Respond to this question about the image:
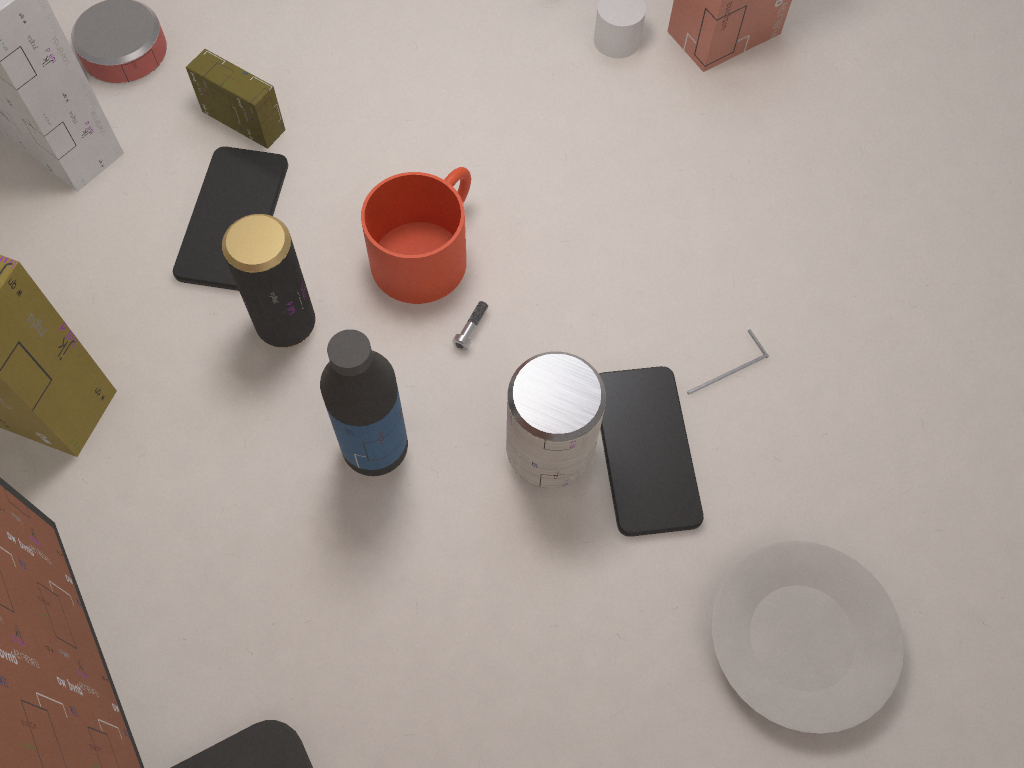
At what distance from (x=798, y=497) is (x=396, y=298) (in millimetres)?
386

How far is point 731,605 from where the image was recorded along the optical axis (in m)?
0.825

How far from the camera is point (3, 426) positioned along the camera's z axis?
884 millimetres

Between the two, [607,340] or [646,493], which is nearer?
[646,493]

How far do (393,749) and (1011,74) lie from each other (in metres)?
0.880

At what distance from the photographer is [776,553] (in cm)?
84.1

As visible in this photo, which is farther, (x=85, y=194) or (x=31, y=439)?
(x=85, y=194)

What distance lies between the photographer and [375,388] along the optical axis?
76.0 centimetres

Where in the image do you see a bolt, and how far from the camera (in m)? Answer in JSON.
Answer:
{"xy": [470, 327], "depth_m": 0.928}

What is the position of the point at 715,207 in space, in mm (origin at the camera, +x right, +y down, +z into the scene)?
(191, -166, 1001)

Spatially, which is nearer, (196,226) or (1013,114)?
(196,226)

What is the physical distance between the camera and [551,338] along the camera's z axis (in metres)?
0.939

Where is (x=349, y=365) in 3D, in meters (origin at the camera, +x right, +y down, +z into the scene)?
(-0.111, -0.013, 0.728)

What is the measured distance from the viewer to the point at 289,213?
0.991m

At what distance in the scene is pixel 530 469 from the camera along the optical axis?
33.40 inches

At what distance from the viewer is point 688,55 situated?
1.079m

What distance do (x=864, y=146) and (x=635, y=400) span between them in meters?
0.365

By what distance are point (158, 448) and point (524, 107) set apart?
0.476 metres
